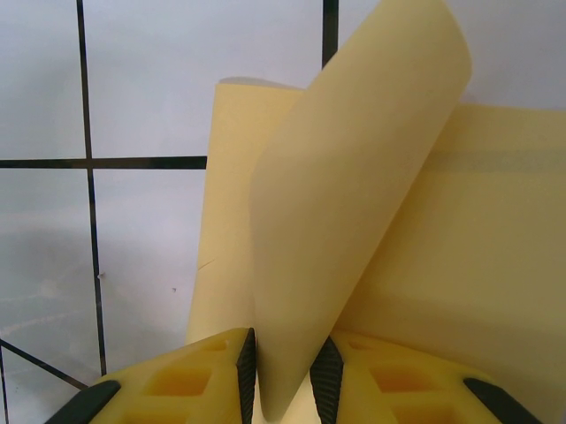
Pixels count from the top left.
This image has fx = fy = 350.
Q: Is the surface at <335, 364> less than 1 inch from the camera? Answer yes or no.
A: no
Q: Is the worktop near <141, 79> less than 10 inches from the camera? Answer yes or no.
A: yes
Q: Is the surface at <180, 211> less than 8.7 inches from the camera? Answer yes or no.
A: yes
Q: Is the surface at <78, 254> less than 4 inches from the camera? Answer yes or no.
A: no
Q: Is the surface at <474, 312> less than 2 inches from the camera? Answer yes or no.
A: no
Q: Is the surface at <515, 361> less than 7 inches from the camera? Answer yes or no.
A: yes
